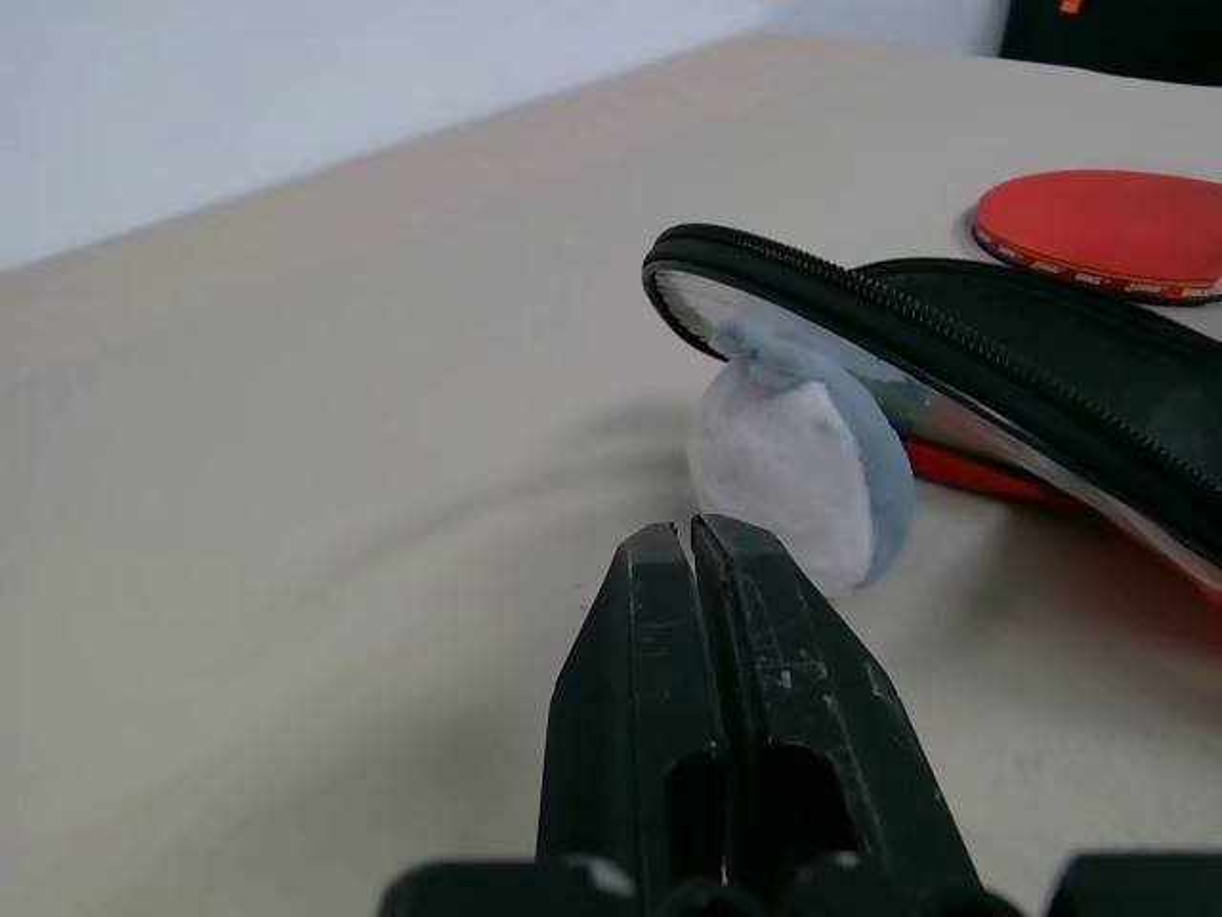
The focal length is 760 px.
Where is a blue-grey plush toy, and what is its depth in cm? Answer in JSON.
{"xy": [795, 453], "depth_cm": 16.7}
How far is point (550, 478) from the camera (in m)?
0.241
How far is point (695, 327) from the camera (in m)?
0.195
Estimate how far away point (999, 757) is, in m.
0.163
